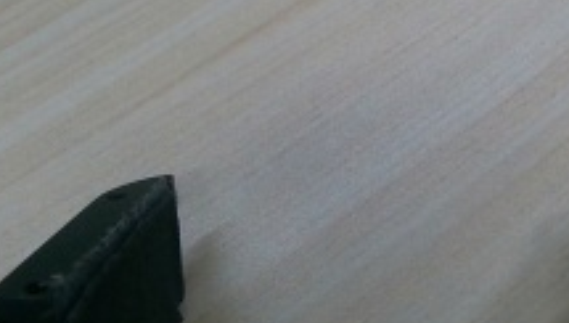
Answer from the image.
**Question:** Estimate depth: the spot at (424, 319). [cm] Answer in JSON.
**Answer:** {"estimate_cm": 9.8}

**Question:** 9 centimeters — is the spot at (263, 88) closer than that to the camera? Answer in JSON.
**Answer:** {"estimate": false}

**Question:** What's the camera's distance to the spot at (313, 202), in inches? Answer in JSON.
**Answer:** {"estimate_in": 4.3}

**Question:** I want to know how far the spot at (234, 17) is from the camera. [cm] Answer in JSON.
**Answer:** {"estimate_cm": 13.1}

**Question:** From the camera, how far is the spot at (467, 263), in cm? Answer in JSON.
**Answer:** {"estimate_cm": 10.2}

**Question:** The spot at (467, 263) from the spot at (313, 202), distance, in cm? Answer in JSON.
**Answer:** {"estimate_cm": 3.1}

